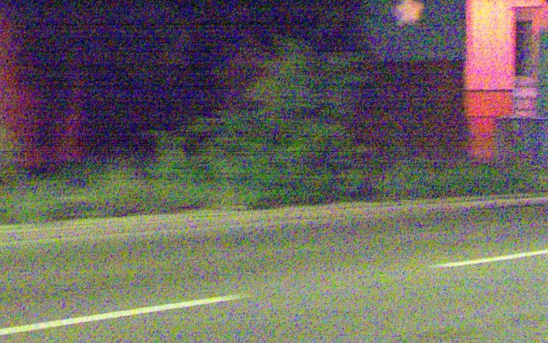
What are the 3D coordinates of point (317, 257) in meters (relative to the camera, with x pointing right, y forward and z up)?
(0.44, 7.95, -0.92)

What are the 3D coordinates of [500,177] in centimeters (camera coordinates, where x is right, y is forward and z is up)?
(489, 1669, -11)

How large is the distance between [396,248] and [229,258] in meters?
2.30

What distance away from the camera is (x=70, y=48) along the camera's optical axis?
25.6 metres

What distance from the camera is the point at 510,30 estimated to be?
49.6 metres

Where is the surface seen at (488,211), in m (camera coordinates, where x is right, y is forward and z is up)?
(3.64, 13.12, -0.66)

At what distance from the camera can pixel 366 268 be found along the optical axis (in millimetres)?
7513

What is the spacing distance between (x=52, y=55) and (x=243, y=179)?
13817 millimetres

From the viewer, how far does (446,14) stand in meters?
30.1

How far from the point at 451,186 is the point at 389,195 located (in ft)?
7.65

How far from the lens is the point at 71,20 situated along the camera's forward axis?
2826 cm

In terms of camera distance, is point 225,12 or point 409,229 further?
point 225,12

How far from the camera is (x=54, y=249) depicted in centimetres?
739

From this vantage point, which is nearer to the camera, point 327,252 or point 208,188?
point 327,252

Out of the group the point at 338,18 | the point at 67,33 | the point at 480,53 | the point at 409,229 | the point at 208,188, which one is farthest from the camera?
the point at 480,53

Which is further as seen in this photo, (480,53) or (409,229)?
(480,53)

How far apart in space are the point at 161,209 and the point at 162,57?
959cm

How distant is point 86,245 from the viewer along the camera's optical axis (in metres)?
7.78

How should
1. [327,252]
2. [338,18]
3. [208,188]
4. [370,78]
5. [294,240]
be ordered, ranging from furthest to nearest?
[370,78], [338,18], [208,188], [294,240], [327,252]

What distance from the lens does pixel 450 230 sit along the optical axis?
34.3 feet

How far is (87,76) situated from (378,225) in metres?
20.8

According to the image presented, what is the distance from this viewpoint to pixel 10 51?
17.2m

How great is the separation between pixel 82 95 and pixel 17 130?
1080 cm
